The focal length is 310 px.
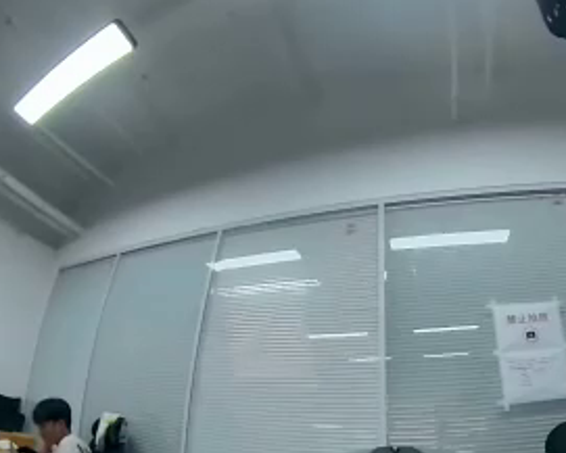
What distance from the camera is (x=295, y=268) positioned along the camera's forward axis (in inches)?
68.61

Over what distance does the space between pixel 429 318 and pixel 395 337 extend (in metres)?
0.178

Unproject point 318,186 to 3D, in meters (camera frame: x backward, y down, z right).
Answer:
(-1.999, -0.249, 0.212)

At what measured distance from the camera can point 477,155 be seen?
1.615 meters

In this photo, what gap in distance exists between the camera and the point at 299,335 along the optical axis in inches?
59.50

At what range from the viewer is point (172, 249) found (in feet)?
7.662

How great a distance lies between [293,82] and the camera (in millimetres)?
2524

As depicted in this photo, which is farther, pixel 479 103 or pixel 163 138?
pixel 163 138

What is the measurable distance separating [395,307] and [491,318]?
0.451m

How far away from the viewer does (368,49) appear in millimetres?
2158

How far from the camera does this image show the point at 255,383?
1481mm

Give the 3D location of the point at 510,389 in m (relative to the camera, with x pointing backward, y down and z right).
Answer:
(-0.913, 0.642, 0.881)

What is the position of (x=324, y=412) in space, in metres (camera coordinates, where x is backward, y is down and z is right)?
(-1.242, 0.815, 0.144)

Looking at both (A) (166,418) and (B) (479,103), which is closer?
(A) (166,418)

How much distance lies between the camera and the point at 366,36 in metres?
2.097

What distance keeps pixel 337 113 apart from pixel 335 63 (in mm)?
385

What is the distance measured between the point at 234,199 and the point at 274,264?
0.671 metres

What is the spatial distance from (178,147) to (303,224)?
1779 mm

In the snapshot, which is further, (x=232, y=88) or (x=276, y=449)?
(x=232, y=88)

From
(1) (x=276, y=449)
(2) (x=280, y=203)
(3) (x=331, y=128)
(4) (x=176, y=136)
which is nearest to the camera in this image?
(1) (x=276, y=449)

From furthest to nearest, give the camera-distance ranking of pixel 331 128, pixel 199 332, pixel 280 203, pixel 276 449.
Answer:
pixel 331 128, pixel 280 203, pixel 199 332, pixel 276 449

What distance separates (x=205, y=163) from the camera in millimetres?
2714

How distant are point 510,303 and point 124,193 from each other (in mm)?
3299
